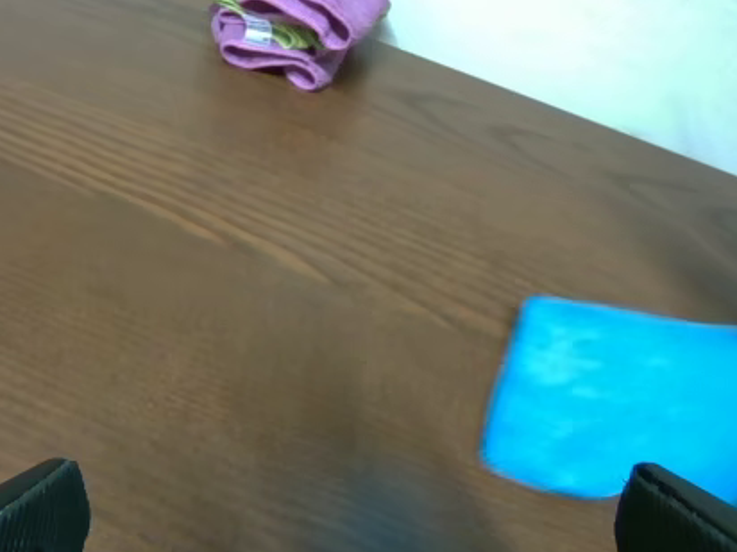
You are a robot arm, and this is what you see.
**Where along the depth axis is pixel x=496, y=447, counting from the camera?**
Around 27.8 cm

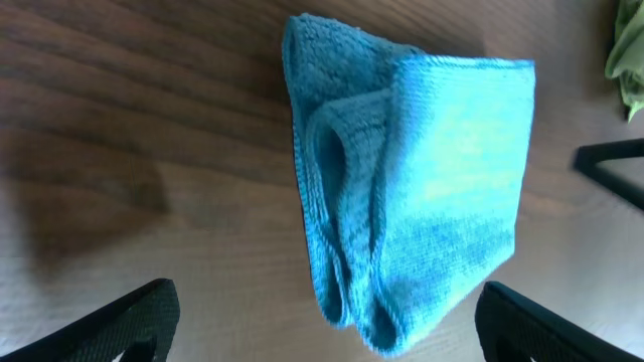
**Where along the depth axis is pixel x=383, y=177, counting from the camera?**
Around 13.1 cm

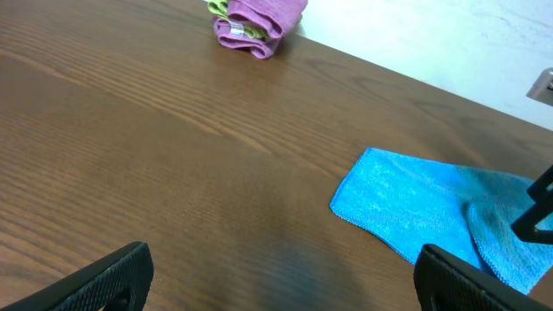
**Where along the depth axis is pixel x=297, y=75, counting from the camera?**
Around 46.5 cm

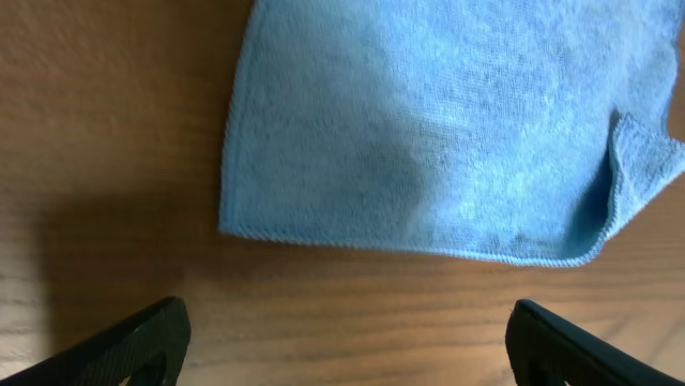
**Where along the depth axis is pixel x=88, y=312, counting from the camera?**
Around 10.0 cm

